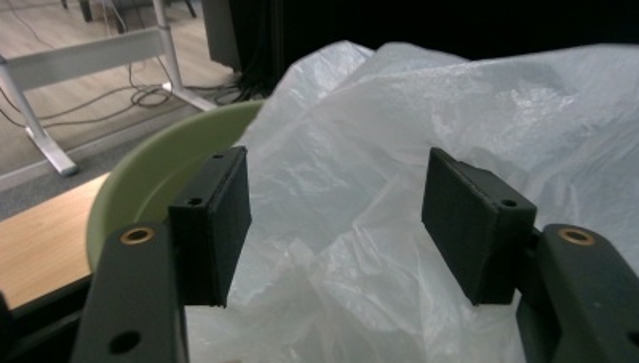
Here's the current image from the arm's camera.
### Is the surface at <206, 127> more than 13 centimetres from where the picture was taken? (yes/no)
Yes

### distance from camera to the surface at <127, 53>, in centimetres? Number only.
175

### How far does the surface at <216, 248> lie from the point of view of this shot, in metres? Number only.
0.08

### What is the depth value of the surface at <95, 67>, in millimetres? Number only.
1676

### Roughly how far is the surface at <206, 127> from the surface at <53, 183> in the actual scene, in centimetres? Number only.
155

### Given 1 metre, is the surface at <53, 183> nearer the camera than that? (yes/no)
No

